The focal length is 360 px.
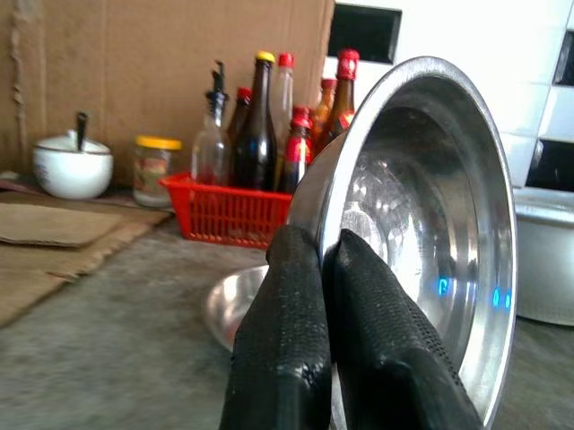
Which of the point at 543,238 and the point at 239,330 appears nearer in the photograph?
the point at 239,330

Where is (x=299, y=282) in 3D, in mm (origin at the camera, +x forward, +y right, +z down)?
(68, 2, 13)

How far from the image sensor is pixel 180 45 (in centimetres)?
65.7

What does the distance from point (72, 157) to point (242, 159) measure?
0.982ft

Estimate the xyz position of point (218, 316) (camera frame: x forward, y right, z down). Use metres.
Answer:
(0.272, -0.051, 0.079)

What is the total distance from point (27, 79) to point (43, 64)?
44 mm

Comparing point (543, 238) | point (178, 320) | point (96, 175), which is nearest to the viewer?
point (178, 320)

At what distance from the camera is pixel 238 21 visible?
644 mm

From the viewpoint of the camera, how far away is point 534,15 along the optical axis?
65.3cm

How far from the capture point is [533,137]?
0.688 metres

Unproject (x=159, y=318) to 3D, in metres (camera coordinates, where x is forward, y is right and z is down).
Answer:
(0.298, -0.105, 0.088)

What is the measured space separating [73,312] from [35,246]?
0.502ft

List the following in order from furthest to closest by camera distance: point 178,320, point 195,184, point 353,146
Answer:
point 195,184 > point 178,320 > point 353,146

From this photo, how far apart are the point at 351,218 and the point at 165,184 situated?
349 mm

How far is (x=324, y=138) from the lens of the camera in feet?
1.674

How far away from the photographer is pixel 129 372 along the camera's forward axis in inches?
9.15

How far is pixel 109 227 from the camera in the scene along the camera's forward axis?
0.474 meters

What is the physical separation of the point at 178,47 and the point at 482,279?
64.2 cm

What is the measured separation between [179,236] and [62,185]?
0.828 ft

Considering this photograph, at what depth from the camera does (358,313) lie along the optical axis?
0.065 metres

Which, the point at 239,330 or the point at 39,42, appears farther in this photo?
the point at 39,42

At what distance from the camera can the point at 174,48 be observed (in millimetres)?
658

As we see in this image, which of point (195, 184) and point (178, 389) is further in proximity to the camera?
point (195, 184)
